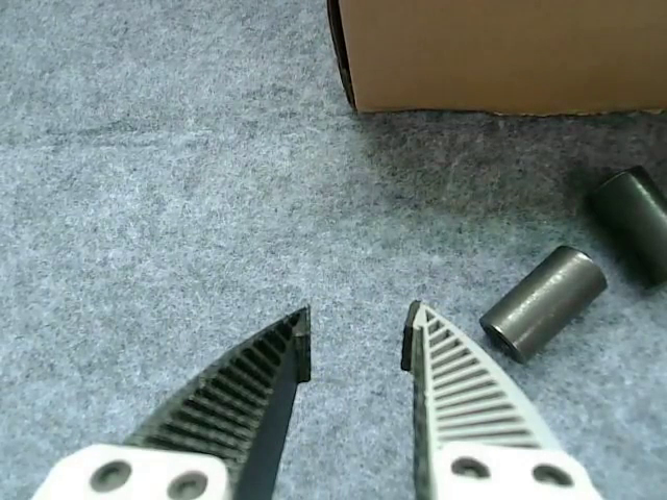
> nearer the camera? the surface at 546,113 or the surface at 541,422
The surface at 541,422.
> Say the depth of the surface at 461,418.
0.086 metres.
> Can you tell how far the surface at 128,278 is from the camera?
0.152 metres.
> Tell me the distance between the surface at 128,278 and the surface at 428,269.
0.095 metres.
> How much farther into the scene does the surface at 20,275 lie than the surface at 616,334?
0.023 metres.
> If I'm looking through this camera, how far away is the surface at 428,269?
0.144 metres.
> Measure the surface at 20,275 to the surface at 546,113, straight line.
0.178 metres.
